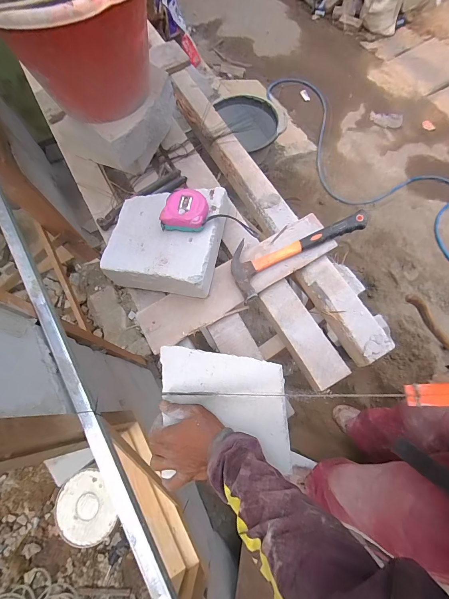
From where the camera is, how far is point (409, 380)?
46.35 inches

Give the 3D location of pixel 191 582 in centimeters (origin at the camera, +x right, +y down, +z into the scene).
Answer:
(-8.6, 74.8, 77.5)

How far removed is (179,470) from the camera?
421 mm

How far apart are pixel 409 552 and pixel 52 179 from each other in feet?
8.36

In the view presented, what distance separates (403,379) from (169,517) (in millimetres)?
978

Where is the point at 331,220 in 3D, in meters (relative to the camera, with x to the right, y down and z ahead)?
(0.832, -0.614, 2.276)

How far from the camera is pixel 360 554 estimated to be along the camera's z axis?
0.812ft

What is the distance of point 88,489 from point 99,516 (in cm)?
11.0

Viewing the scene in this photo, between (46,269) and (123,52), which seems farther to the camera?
(46,269)

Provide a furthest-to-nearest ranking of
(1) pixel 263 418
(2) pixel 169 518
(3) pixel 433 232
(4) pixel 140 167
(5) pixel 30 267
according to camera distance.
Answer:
(3) pixel 433 232 → (2) pixel 169 518 → (5) pixel 30 267 → (4) pixel 140 167 → (1) pixel 263 418

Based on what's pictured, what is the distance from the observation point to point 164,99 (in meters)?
0.62

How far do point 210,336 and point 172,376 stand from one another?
0.12 metres

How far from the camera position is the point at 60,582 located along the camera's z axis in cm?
146.3

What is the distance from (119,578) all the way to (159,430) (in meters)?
1.64

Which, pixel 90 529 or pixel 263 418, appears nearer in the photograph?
pixel 263 418

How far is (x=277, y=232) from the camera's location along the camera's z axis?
0.62m

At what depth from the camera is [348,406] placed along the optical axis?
1.20 metres

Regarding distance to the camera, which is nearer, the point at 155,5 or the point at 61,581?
the point at 61,581

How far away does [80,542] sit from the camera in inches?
46.10

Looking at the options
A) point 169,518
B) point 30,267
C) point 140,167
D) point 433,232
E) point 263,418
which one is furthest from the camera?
point 433,232

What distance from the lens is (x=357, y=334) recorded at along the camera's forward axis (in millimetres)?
545

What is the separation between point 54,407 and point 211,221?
0.49 meters

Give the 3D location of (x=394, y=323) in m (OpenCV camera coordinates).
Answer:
(0.839, 0.118, 1.447)
